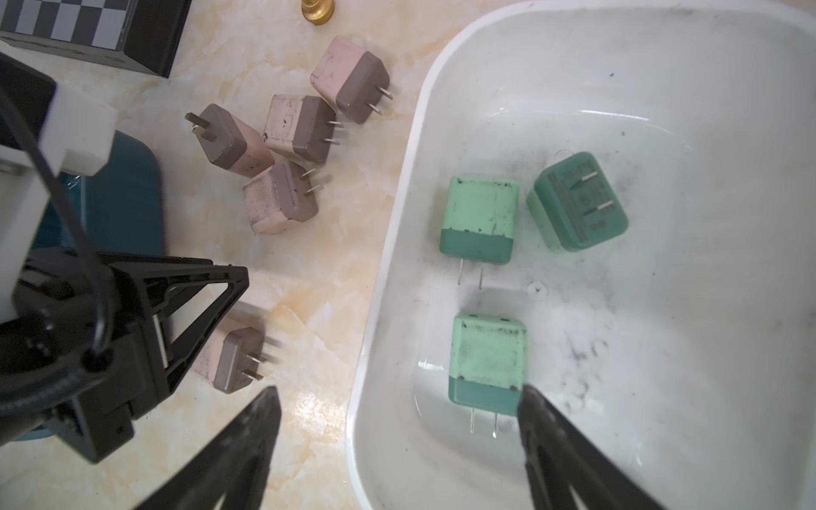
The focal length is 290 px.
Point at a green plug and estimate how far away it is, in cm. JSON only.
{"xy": [573, 204], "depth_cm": 13.9}
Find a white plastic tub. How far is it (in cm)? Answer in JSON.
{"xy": [670, 321], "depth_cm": 16.2}
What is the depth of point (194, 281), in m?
0.148
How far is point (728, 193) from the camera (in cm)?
16.0
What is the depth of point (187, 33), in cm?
29.5
